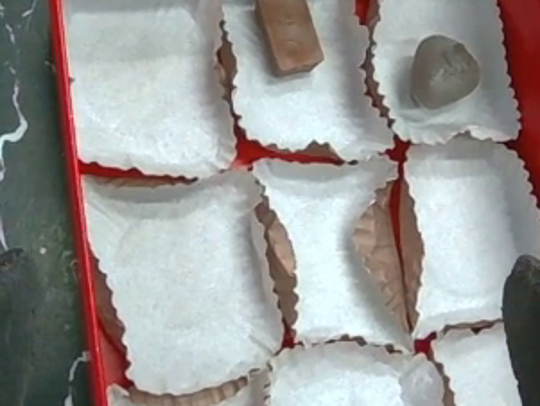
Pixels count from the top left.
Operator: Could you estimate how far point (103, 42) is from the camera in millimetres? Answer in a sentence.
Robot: The distance between the camera and point (103, 42) comes out to 324 millimetres.
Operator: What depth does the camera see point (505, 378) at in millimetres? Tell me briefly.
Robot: The scene depth at point (505, 378) is 335 millimetres.
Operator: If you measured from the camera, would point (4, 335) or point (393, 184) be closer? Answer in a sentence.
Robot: Point (4, 335) and point (393, 184) differ in depth, and the closer of them is point (4, 335).
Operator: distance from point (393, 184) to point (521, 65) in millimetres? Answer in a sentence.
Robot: The vector from point (393, 184) to point (521, 65) has a length of 78 millimetres.
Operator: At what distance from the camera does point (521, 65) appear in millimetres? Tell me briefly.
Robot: The z-distance from the camera to point (521, 65) is 337 millimetres.
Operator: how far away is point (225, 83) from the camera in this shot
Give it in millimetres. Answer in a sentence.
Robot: From the look of it, point (225, 83) is 316 millimetres from the camera.
